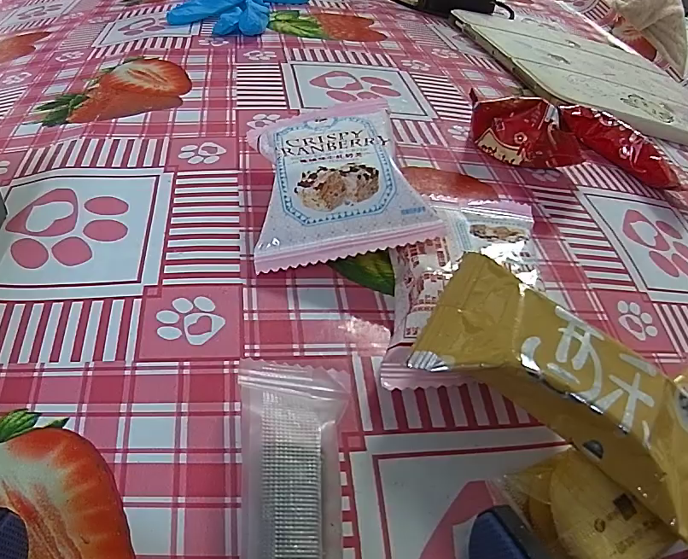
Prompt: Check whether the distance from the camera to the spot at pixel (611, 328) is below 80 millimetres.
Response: Nope.

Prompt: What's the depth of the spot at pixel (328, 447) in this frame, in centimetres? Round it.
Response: ~12 centimetres.

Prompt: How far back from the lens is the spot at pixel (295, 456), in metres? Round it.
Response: ~0.11 metres.

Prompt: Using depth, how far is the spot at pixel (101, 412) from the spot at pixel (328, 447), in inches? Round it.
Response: ~2 inches.

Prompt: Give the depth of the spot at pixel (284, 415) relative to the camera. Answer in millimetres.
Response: ~118 millimetres.

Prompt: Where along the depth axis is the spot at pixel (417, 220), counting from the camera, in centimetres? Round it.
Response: ~16 centimetres.

